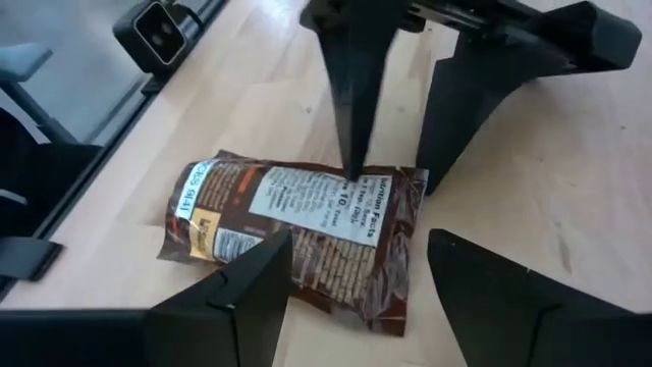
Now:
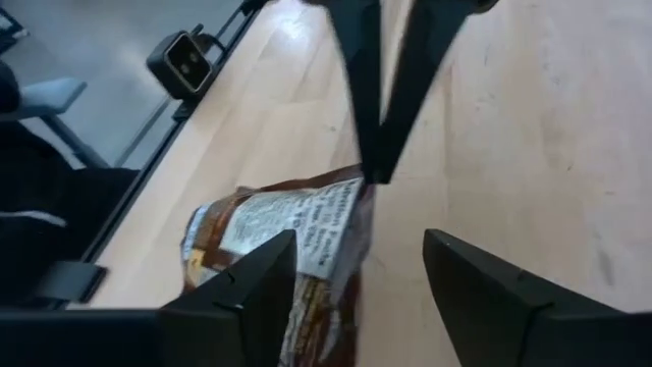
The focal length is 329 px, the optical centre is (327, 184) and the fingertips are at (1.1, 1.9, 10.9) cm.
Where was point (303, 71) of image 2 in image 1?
[281, 51]
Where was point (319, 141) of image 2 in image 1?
[293, 121]
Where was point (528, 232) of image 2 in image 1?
[494, 219]
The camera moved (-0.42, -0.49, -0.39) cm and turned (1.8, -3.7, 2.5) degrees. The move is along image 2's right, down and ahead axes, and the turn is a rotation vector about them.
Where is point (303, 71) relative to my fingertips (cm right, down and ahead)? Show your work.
Match in image 1: (281, 51)
Lens distortion: small
With the camera's turn undone = (281, 51) rotated by (-1.8, 3.7, -2.5) degrees = (298, 65)
Shift in y = 65 - 71 = -6 px, too small to triangulate
Depth ~ 29.3 cm
Right of the camera = (x - centre x) * depth / focal length = (303 - 327) * 29.3 / 329 = -2.1 cm
Down from the camera = (y - centre y) * depth / focal length = (71 - 184) * 29.3 / 329 = -10.1 cm
From the fingertips = (right, down, depth) - fingertips = (-2.1, -10.1, 29.3) - (1.1, 1.9, 10.9) = (-3.2, -12.0, 18.4) cm
Would the fingertips close on that exact spot? no
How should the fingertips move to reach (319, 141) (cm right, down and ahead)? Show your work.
Match in image 1: (293, 121)
Lens distortion: small
With the camera's turn undone = (293, 121) rotated by (-1.8, 3.7, -2.5) degrees = (312, 133)
Shift in y = 133 - 141 = -8 px, too small to triangulate
Depth ~ 23.0 cm
Right of the camera = (x - centre x) * depth / focal length = (319 - 327) * 23.0 / 329 = -0.6 cm
Down from the camera = (y - centre y) * depth / focal length = (141 - 184) * 23.0 / 329 = -3.0 cm
From the fingertips = (right, down, depth) - fingertips = (-0.6, -3.0, 23.0) - (1.1, 1.9, 10.9) = (-1.7, -4.9, 12.1) cm
Would the fingertips close on that exact spot? no
